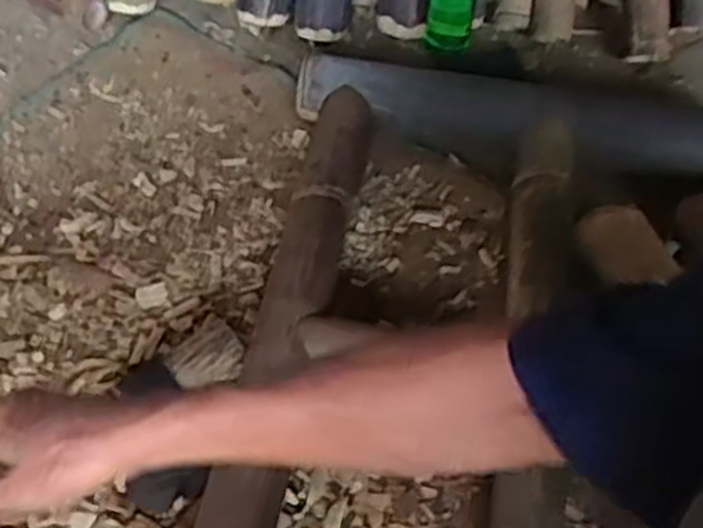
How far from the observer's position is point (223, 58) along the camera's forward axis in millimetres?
1043

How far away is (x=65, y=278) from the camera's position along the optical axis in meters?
0.824

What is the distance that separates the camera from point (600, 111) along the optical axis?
3.040ft

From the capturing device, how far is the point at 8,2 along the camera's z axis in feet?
3.492

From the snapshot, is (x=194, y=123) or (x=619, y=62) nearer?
(x=194, y=123)

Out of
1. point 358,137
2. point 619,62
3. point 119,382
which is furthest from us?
point 619,62

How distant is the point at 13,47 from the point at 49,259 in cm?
34.4

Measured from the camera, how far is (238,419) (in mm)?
493

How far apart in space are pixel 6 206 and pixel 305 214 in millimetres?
311

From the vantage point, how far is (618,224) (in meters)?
0.846

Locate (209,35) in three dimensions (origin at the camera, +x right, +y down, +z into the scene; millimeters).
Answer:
(-175, -282, 1066)

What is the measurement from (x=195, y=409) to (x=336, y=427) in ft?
0.266

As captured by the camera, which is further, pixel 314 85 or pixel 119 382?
pixel 314 85

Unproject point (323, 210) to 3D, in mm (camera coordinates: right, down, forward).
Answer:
(-26, -51, 833)

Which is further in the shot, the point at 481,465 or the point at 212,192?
the point at 212,192

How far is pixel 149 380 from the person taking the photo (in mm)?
731

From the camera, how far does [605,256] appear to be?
34.03 inches

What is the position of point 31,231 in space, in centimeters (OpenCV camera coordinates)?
(-31.6, -3.2, 85.6)

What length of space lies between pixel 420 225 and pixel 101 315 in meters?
0.322

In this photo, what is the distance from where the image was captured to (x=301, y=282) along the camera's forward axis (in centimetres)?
78.9

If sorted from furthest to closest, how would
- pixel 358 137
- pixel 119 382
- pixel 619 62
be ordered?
pixel 619 62
pixel 358 137
pixel 119 382

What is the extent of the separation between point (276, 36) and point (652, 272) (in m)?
0.517

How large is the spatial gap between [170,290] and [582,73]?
0.547 m
